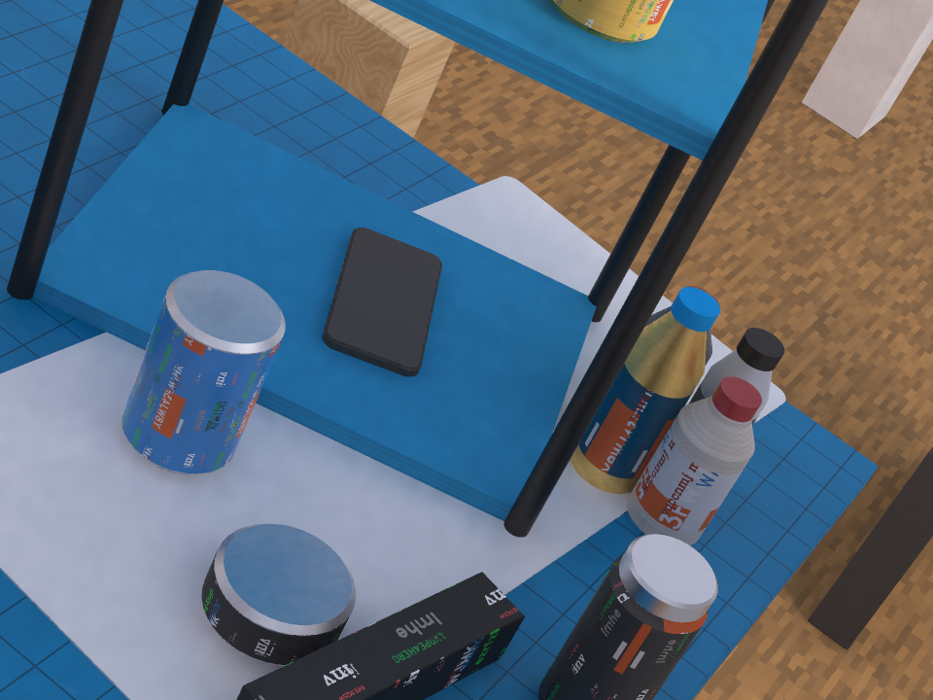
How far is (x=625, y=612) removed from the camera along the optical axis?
40.89 inches

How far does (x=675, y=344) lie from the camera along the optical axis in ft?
4.023

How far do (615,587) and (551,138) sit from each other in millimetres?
2190

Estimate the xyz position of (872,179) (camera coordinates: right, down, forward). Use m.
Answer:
(0.767, -0.323, 3.523)

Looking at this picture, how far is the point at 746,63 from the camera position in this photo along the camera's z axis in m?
1.143

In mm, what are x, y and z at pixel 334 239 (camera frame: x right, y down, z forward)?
(-97, -81, 1375)

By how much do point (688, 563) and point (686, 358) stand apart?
0.685ft

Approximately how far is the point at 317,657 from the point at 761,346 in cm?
40.7

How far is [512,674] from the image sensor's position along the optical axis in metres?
1.127

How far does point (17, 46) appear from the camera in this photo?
1.441 m

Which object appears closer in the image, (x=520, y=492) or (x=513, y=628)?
(x=513, y=628)

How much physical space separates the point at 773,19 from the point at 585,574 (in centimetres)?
288.3

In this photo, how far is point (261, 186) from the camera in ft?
4.569

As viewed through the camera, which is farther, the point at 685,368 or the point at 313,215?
the point at 313,215

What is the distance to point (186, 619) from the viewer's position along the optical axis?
3.480 ft

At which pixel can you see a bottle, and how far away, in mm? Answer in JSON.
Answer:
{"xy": [647, 395], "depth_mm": 1242}

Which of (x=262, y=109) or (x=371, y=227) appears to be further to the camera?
(x=262, y=109)

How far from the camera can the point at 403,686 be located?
3.418ft
